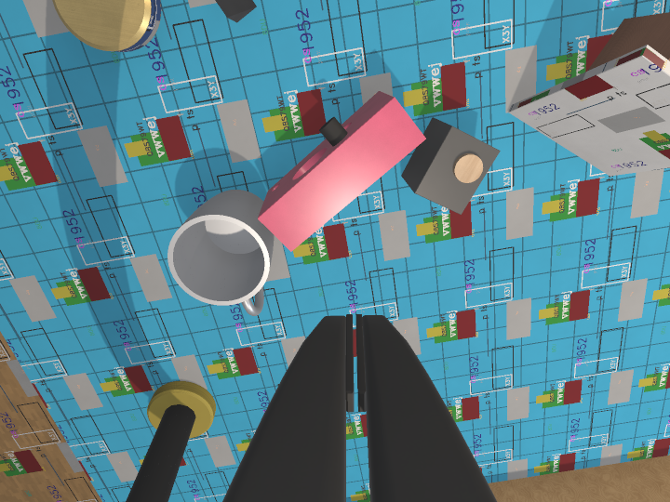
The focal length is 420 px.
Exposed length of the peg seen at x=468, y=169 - 6 mm
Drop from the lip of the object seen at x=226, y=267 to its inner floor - 99 mm
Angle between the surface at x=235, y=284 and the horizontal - 88°
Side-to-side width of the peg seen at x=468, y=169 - 27 mm
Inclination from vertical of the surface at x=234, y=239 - 90°
